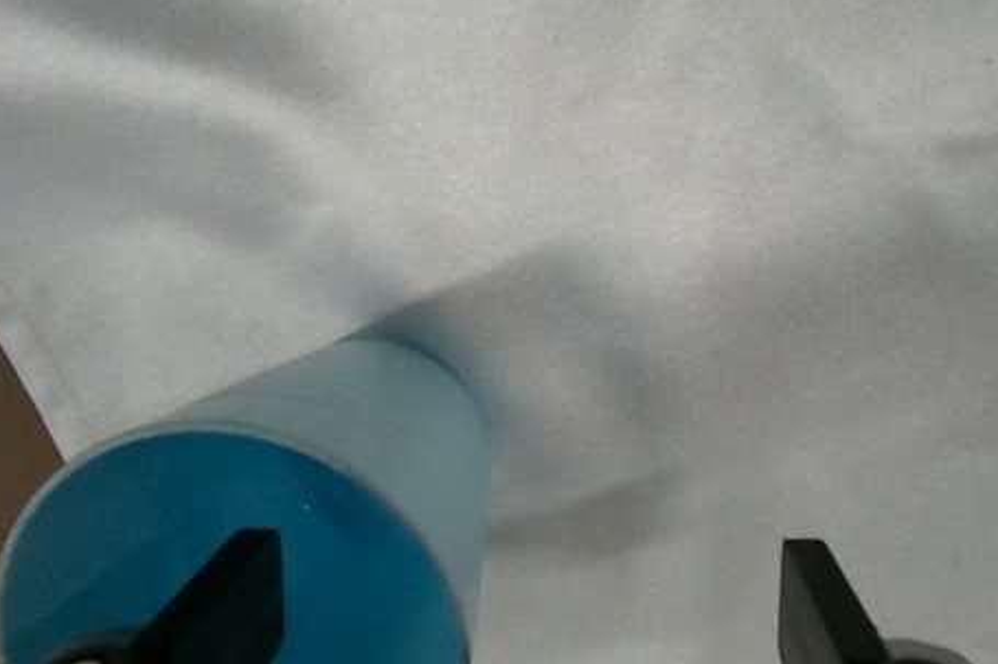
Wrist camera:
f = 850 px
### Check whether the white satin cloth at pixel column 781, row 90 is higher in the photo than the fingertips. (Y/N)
Y.

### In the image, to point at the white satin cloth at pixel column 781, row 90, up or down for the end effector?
Judging by the wrist camera, the tool tip reaches alignment with the white satin cloth by moving up.

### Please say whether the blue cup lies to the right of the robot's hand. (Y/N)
N

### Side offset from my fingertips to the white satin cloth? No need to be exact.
To line the gripper up with the white satin cloth, it needs to move 0.05 m to the right.

